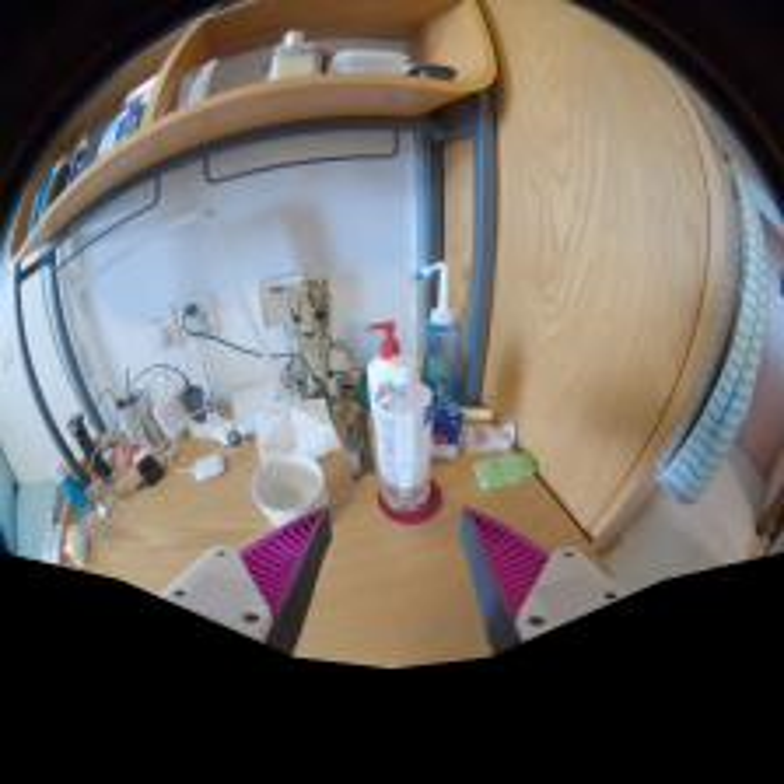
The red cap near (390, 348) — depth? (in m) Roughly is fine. Roughly 0.41 m
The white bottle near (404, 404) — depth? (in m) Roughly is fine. Roughly 0.27 m
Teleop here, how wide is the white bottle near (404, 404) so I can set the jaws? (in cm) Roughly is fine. Roughly 5 cm
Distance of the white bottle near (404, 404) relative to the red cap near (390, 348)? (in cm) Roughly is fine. Roughly 15 cm
